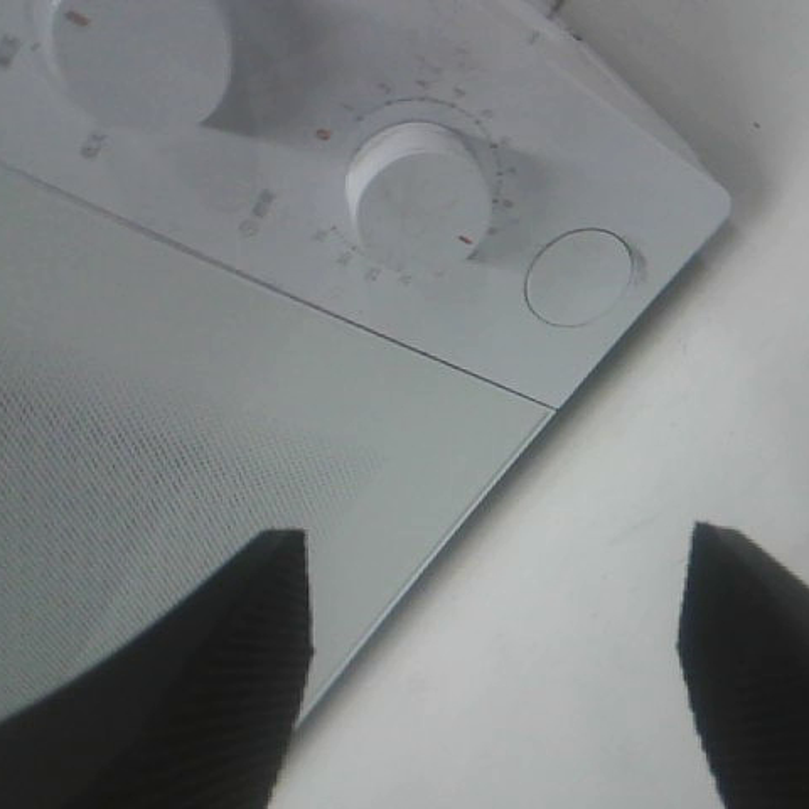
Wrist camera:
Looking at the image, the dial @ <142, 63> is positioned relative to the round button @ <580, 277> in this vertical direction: up.
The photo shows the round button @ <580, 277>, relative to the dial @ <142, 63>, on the right.
